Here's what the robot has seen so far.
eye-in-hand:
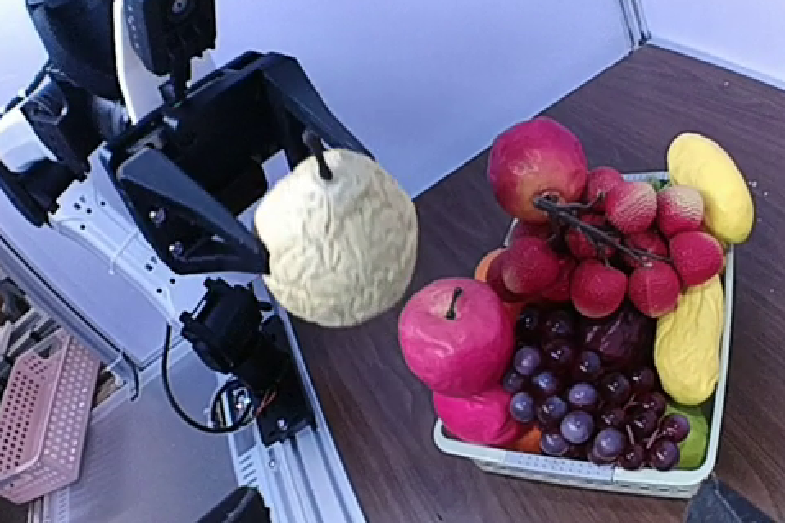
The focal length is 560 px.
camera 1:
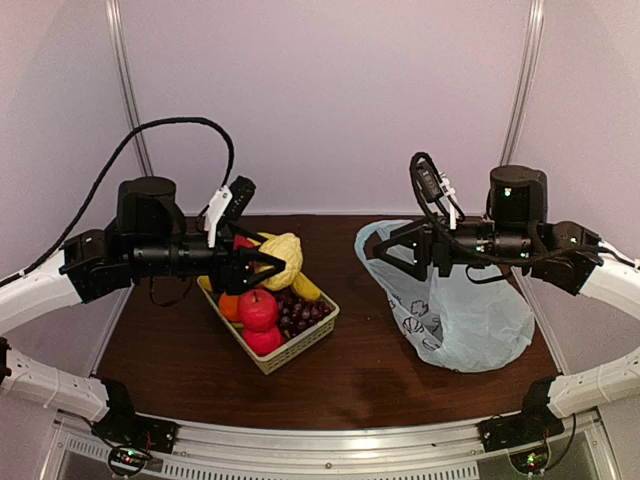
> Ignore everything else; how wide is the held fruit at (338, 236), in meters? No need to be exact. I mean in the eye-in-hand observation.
0.07 meters.
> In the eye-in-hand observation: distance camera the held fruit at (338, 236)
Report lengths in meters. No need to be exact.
0.20 meters.
